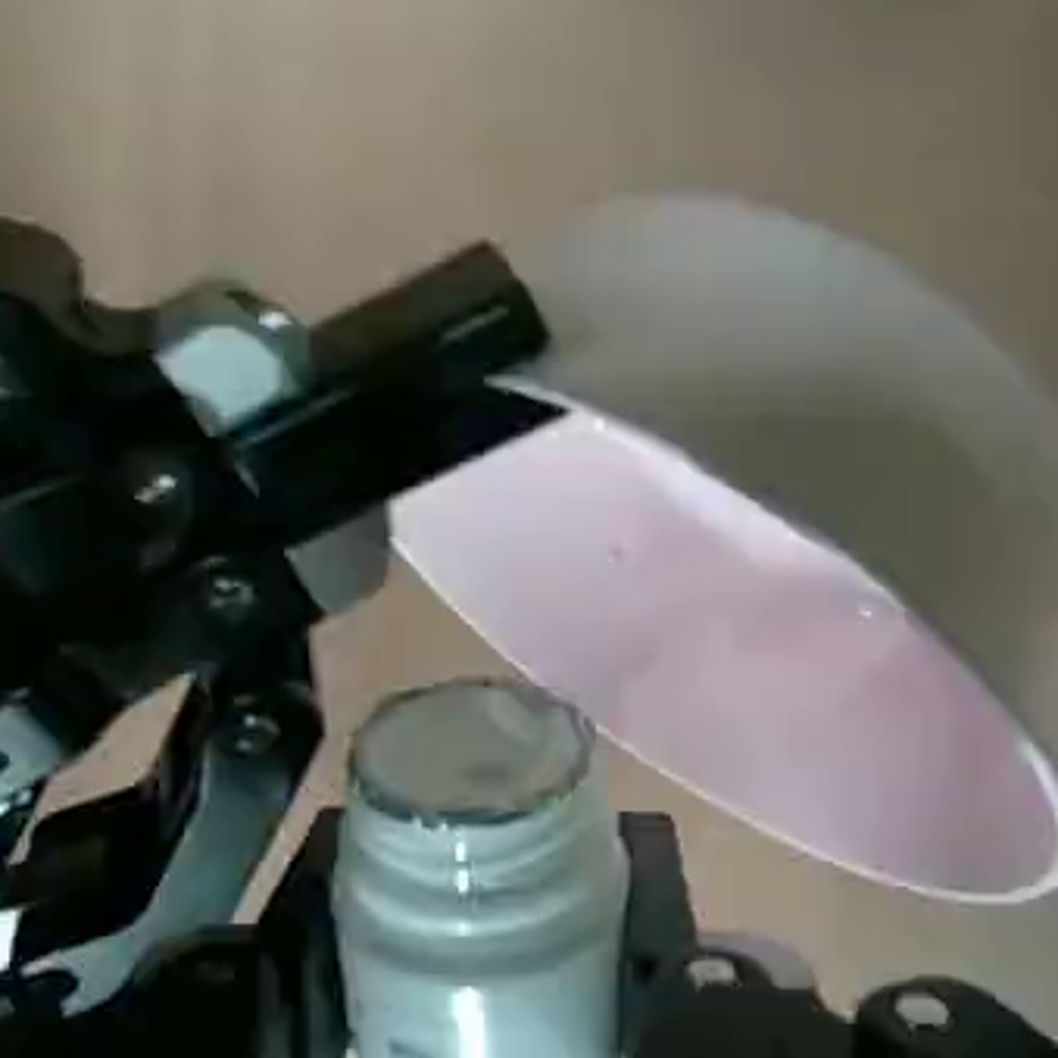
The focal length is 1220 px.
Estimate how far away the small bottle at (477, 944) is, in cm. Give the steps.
True size: about 2.9 cm
Endpoints: (338, 944), (622, 944)
Size in the image = 622 - 338 = 284 px
Depth = focal length * true size / size in the image = 1220 * 2.9 / 284 = 12.5 cm
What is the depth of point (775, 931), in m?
0.399
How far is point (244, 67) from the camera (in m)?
0.388
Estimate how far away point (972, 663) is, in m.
0.136
